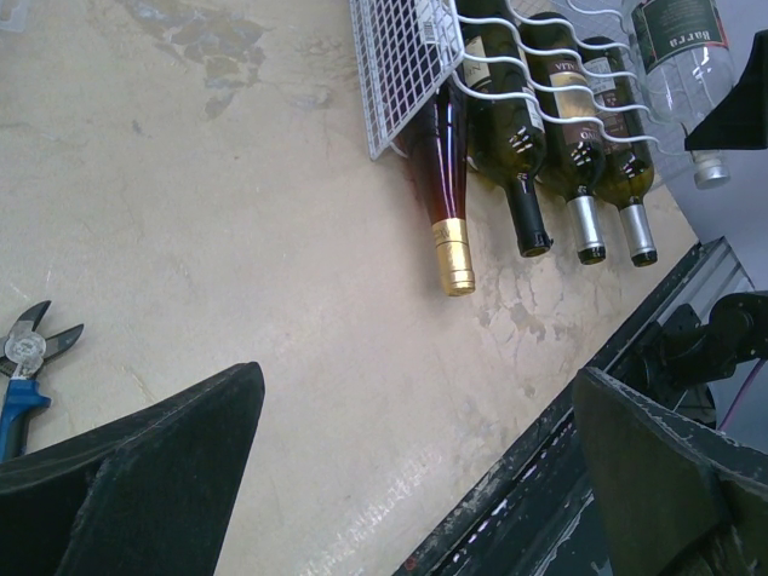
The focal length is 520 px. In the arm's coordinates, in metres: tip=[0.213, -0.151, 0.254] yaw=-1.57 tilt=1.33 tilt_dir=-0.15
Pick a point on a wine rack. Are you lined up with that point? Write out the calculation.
Wine rack: pixel (408, 44)
Where the gripper would land if lowered vertically: (231, 463)
Offset right in the image ≈ 0.063 m
Offset up in the image ≈ 0.327 m
Image right, in the arm's axes = (cos(yaw), sin(yaw)) = (cos(-1.57), sin(-1.57)) = (0.001, -1.000)
Image up, in the arm's axes = (-sin(yaw), cos(yaw)) = (1.000, 0.001)
Move = offset right · image right + offset up · image up = 0.063 · (0.001, -1.000) + 0.327 · (1.000, 0.001) = (0.327, -0.063) m
New position = tip + move = (0.213, -0.151) + (0.327, -0.063) = (0.540, -0.214) m
Distance to move = √(0.327² + (-0.063)²) = 0.333 m
Lined up (within 0.02 m)? 0.333 ≥ 0.02, so no
